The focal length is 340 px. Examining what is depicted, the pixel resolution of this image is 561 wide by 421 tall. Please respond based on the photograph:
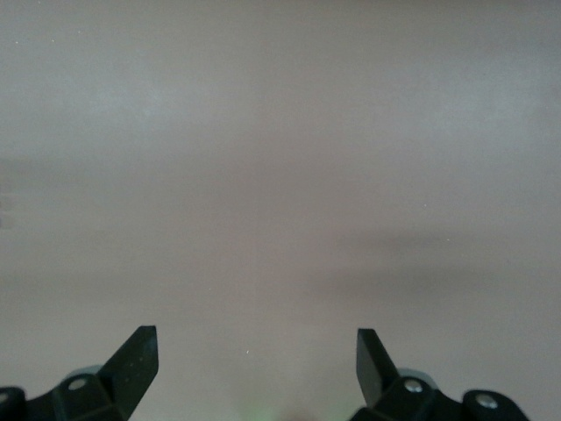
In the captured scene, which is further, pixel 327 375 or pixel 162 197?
pixel 327 375

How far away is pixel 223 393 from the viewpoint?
2.156 feet

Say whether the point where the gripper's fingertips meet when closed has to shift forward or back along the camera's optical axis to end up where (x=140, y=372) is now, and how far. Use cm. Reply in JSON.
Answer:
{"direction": "back", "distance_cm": 2.9}

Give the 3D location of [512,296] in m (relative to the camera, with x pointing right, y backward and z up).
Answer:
(0.434, -0.636, -0.161)

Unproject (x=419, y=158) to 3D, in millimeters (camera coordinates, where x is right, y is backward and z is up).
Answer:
(237, -586, 93)

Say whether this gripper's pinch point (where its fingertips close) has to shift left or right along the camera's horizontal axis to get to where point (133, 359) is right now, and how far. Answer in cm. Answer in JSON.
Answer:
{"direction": "left", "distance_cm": 4.6}

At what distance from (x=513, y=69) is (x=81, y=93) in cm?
72.0

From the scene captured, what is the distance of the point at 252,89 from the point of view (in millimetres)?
558

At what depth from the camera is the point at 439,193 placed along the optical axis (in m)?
0.597

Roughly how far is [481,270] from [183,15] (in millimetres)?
681

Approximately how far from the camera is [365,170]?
0.587 meters

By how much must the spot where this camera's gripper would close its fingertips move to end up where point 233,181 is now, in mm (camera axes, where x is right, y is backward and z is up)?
(-74, -419, 112)

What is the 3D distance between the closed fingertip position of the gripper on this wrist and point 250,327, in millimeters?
497

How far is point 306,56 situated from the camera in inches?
21.69

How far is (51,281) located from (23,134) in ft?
0.848

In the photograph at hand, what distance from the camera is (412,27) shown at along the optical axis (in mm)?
548

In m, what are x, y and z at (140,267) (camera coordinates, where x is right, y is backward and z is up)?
(-0.255, -0.607, -0.101)

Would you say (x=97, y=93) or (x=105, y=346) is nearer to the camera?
(x=97, y=93)

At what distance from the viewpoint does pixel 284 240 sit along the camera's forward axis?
0.605 m

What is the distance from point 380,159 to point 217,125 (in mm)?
283

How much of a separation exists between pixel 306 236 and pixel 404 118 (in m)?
0.262

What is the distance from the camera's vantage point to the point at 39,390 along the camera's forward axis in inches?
25.38

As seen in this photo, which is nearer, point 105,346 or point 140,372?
point 140,372

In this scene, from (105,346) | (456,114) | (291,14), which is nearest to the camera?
(291,14)

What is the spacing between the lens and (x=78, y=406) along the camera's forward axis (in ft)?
0.315

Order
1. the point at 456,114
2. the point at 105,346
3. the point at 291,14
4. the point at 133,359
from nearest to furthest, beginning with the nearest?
the point at 133,359
the point at 291,14
the point at 456,114
the point at 105,346

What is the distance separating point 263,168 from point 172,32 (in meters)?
0.262
